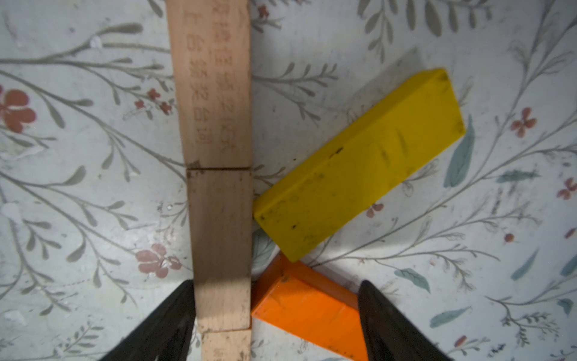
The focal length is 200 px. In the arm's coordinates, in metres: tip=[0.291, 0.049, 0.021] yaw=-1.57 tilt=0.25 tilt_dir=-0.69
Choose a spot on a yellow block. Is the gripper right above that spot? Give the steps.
Yellow block: at (359, 168)
Going straight down, the gripper lands at: (280, 289)
Gap right in the picture: about 0.032 m
Gap up in the picture: about 0.055 m
Picture right, in the arm's axes = (cos(yaw), sin(yaw)) = (cos(-1.57), sin(-1.57)) = (0.001, -1.000)
Picture up, in the arm's axes = (-sin(yaw), cos(yaw)) = (1.000, 0.001)
Move = gap right * picture right + gap up * picture up = 0.032 * (0.001, -1.000) + 0.055 * (1.000, 0.001) = (0.055, -0.032) m
Target = tip + move = (0.291, 0.049) + (0.055, -0.032) = (0.346, 0.017) m
Distance to move = sqrt(0.055^2 + (-0.032)^2) = 0.064 m
Lined up (within 0.02 m)? 0.064 >= 0.02, so no
